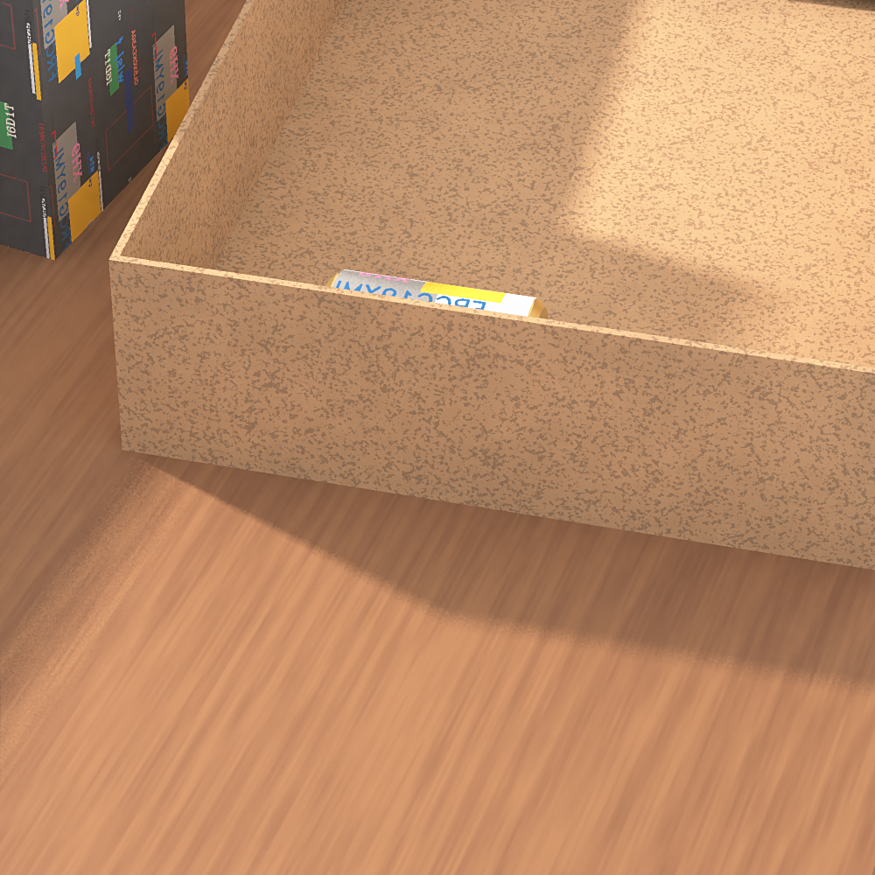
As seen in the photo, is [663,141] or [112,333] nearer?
[112,333]

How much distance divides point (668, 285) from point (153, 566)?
1.150 feet

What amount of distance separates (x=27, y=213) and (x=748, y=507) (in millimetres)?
444

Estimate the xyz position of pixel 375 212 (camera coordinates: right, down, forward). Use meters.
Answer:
(-0.035, -0.127, 1.612)

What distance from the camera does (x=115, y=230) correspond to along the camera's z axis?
1599 mm

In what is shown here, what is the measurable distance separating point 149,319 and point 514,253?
0.268 m

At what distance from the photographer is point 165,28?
1.620 metres

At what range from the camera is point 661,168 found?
165.0 cm

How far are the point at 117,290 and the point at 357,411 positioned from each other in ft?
0.430

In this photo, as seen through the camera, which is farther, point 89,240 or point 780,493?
point 89,240

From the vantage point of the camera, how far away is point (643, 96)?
170.8cm

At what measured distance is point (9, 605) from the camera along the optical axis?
4.469ft

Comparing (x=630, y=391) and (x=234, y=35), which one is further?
(x=234, y=35)

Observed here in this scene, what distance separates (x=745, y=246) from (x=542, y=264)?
0.380ft

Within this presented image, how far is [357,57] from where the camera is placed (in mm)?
1737

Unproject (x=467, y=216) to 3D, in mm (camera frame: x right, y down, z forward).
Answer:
(17, -125, 1610)

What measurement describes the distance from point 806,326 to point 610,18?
32.6cm

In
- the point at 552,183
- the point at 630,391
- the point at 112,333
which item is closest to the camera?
the point at 630,391

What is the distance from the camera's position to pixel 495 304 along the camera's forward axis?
4.674ft

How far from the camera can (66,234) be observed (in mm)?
1579

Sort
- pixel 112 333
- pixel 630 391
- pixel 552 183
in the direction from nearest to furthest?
pixel 630 391 → pixel 112 333 → pixel 552 183

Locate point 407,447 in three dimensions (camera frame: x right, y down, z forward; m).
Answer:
(-0.015, 0.005, 1.409)

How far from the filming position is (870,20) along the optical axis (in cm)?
177.9
